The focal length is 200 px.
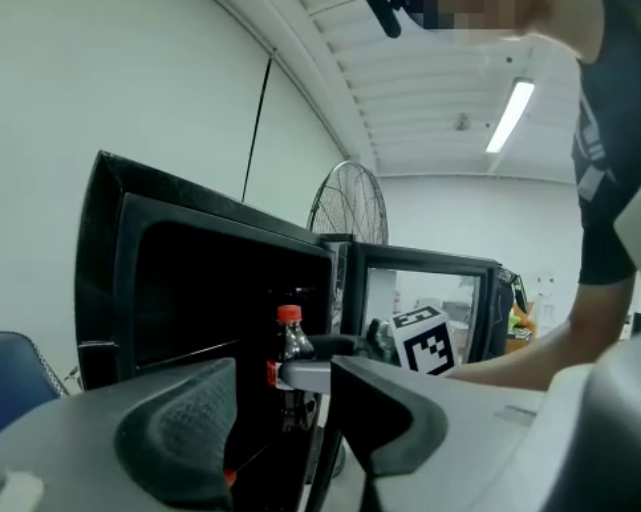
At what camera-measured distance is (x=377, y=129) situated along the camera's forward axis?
251.9cm

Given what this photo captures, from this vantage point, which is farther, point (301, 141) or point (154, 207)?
point (301, 141)

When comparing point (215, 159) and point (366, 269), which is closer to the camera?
point (366, 269)

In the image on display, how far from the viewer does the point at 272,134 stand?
1.21 m

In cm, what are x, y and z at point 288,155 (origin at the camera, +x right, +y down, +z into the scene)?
(-22.3, -75.9, 140.5)

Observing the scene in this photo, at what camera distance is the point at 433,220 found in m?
3.23

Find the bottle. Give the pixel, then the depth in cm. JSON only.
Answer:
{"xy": [288, 354], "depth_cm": 21.7}

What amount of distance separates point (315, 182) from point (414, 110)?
163.2cm

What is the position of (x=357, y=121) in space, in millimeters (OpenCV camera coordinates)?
(508, -1681, 2266)

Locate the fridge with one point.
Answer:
(197, 279)

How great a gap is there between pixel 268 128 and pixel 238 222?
1331 mm

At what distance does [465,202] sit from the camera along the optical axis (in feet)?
10.11

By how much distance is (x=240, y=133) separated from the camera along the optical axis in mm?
962

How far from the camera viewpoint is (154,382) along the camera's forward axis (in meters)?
0.05

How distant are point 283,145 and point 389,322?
4.754 feet

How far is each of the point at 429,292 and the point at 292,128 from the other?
5.111 feet

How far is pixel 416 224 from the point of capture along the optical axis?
3322 mm

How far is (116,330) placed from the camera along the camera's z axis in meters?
0.08

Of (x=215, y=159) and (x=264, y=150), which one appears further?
(x=264, y=150)
